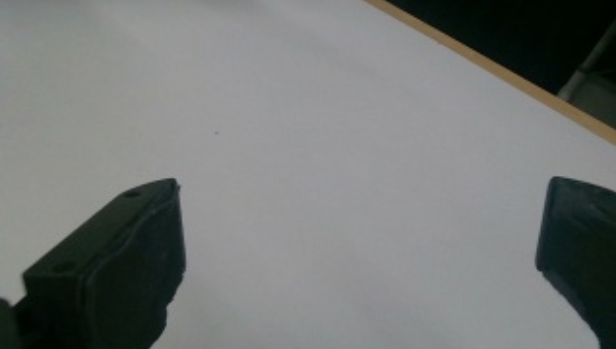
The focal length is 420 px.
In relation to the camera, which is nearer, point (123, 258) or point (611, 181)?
point (123, 258)

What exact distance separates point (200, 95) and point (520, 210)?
0.687 ft

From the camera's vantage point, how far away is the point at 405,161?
0.865 feet

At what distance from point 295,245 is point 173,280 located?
109 mm

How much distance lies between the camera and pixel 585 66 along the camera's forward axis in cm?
142.5

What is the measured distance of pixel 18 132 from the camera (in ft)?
0.671

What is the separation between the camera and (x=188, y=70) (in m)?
0.281

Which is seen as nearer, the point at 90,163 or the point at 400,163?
the point at 90,163

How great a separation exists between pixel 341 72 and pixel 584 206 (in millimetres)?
271

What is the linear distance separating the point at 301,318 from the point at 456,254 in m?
0.092

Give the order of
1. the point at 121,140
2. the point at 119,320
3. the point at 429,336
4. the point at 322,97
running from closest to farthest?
the point at 119,320 → the point at 429,336 → the point at 121,140 → the point at 322,97

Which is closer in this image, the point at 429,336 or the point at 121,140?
the point at 429,336

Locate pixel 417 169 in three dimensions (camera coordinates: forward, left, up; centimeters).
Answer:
(26.0, -6.8, 0.3)

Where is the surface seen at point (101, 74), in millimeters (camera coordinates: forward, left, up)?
(255, 123, 60)

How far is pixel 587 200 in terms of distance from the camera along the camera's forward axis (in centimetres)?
7.9

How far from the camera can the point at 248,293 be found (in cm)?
17.0

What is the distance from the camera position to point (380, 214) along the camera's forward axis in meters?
0.223

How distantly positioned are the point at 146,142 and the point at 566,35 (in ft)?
5.613

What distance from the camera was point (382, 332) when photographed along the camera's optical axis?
0.171 m

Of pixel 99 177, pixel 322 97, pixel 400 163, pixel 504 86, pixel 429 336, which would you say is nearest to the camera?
pixel 429 336

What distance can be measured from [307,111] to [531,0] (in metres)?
1.670

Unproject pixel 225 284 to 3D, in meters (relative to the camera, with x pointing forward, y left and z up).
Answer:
(0.171, 0.033, -0.044)

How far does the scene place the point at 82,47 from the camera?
0.888 feet
